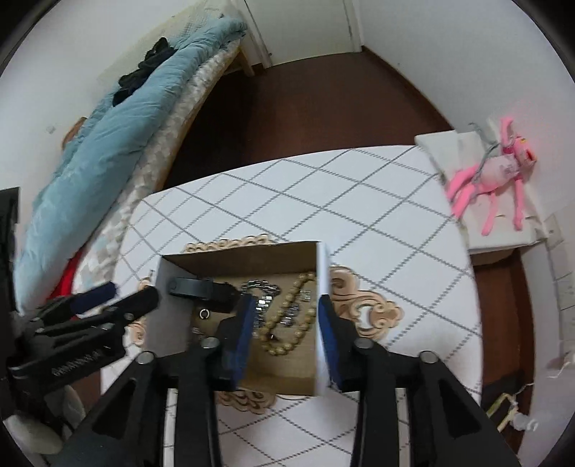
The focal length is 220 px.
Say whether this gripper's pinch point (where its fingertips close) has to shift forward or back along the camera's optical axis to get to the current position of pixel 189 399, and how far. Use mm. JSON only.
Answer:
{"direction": "back", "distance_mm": 78}

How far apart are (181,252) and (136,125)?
16.25 inches

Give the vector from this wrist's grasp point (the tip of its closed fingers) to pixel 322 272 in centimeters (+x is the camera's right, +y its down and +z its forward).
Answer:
(2.6, -1.6, 3.4)

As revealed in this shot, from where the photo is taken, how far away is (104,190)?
1.202 feet

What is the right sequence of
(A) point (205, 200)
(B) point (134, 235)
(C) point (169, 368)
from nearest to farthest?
(C) point (169, 368) → (A) point (205, 200) → (B) point (134, 235)

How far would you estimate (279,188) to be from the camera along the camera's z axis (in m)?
0.30

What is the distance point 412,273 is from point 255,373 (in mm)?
198

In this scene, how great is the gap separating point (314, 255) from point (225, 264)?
0.09 metres

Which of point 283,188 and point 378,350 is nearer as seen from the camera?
point 378,350

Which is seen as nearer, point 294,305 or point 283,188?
point 294,305

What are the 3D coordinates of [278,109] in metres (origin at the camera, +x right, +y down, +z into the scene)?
(-0.042, -0.819, 1.165)

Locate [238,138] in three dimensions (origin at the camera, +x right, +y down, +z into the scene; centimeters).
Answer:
(-26.6, -59.8, 113.0)

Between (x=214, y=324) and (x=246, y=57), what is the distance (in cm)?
211.0

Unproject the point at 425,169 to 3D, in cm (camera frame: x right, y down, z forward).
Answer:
(19.4, -10.3, 25.0)

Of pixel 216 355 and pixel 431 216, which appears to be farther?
pixel 431 216

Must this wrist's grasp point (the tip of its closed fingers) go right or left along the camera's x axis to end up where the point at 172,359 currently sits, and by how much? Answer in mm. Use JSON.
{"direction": "left", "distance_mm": 48}

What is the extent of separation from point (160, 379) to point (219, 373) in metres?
0.03

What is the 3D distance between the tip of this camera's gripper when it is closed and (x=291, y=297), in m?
0.10

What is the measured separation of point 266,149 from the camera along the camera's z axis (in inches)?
40.15

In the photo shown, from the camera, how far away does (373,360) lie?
0.218 ft

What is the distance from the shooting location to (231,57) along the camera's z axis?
1025 millimetres

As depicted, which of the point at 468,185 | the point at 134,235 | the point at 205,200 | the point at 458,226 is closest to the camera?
the point at 458,226

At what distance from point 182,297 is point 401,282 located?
9.75 inches

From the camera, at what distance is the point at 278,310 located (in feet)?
0.73

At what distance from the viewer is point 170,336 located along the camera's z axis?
0.21 m

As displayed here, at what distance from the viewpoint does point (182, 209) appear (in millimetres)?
342

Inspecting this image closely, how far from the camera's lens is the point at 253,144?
3.508ft
